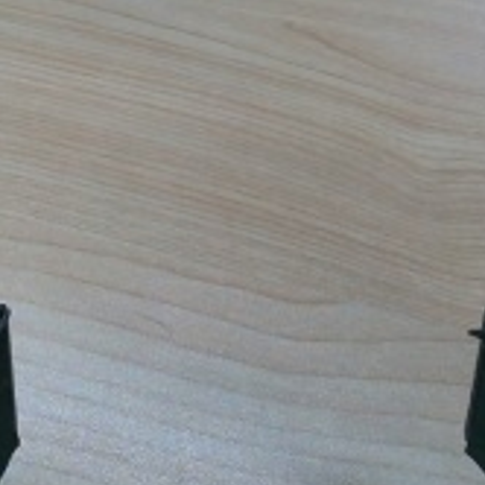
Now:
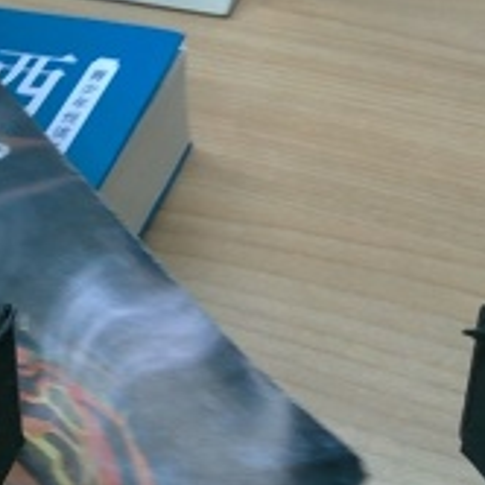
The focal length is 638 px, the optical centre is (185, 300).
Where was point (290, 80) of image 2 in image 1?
out of view
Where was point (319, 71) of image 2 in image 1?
[0, 46]
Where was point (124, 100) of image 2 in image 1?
out of view
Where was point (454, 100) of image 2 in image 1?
[134, 79]
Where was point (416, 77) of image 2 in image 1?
[99, 54]
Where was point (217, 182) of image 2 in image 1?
out of view
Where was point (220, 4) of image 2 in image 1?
out of view
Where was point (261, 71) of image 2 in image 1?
out of view
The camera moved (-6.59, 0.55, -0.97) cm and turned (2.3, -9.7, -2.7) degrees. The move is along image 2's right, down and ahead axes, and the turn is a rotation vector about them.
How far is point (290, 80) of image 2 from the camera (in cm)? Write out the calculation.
In image 1: out of view, so can't triangulate
Estimated depth ≈ 21.6 cm
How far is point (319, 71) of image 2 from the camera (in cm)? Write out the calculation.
In image 1: (0, 46)
Lens distortion: small
Corrected for the turn = (0, 46) rotated by (-2.3, 9.7, 2.7) degrees = (125, 77)
Disparity in x = 125 - 319 = -194 px
Pixels from centre = 125 - 185 = -60 px
Depth = (focal length * move right - pixels from centre * move ahead) / disparity = (638 * (-6.59) - (-60) * (-0.97)) / (-194) = (-4204.42 - 58.2) / (-194) = -4262.62 / (-194) = 22.0 cm
